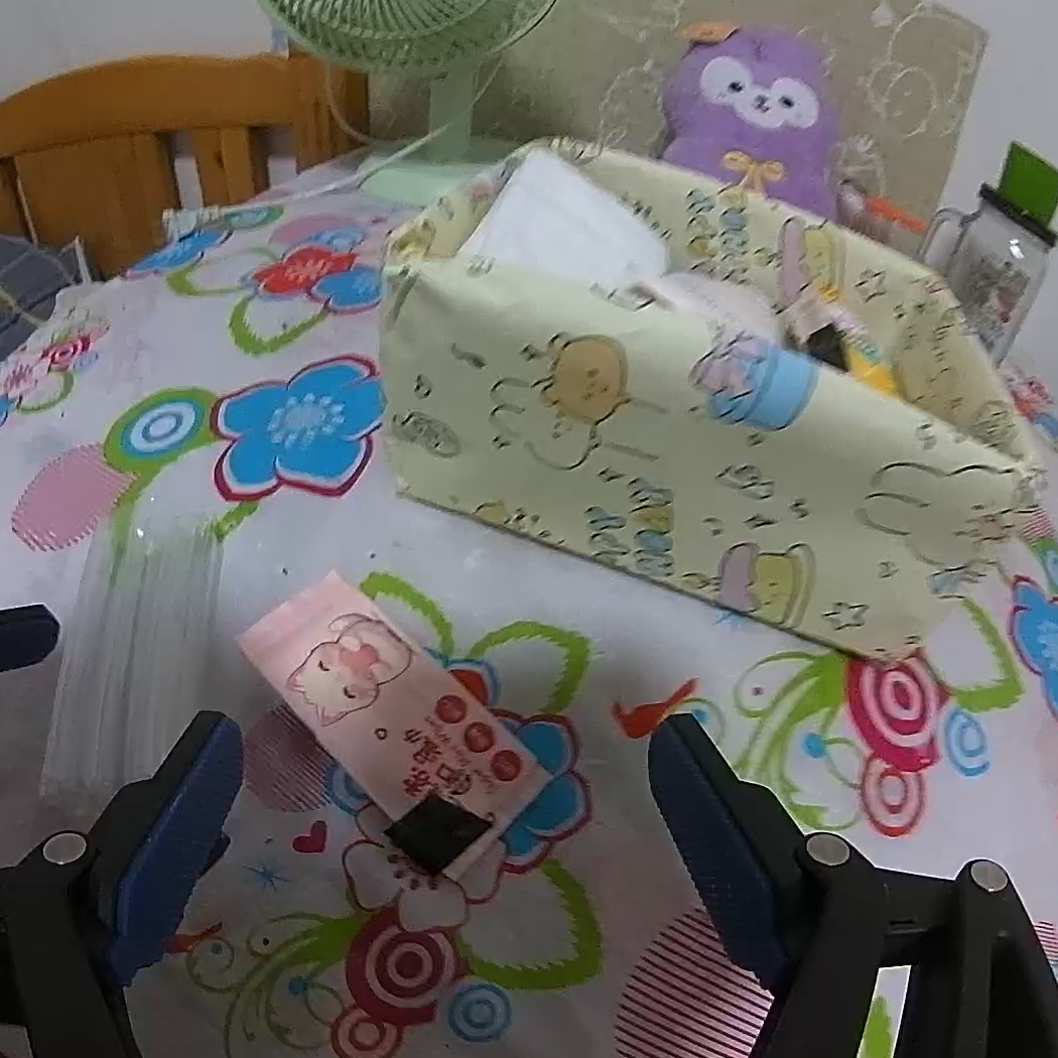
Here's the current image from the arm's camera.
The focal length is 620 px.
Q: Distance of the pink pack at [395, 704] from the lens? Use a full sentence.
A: From where the picture was taken, the pink pack at [395, 704] is about 16.7 centimetres away.
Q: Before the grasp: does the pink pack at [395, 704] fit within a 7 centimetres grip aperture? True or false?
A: True.
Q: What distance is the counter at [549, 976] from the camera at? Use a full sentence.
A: The counter at [549, 976] appears at a camera distance of 12.9 centimetres.
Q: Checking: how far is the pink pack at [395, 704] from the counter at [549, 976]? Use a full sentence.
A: As the crow flies, the pink pack at [395, 704] to the counter at [549, 976] is 8.5 centimetres.
